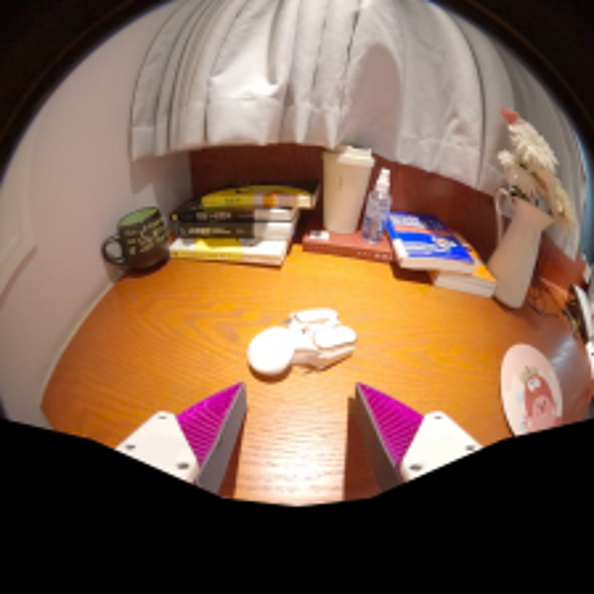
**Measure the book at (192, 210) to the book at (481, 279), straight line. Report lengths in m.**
roughly 0.545 metres

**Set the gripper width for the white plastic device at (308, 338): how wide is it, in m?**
roughly 0.051 metres

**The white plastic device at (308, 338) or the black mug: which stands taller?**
the black mug

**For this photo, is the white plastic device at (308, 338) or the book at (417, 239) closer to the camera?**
the white plastic device

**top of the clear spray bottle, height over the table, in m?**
roughly 0.148 metres

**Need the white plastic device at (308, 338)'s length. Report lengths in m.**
roughly 0.099 metres

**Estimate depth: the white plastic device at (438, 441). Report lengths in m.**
roughly 0.070 metres

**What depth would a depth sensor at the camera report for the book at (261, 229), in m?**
roughly 0.366 metres

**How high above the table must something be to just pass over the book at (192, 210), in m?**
roughly 0.075 metres

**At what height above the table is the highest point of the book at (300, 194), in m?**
roughly 0.097 metres

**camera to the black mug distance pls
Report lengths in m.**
roughly 0.294 metres

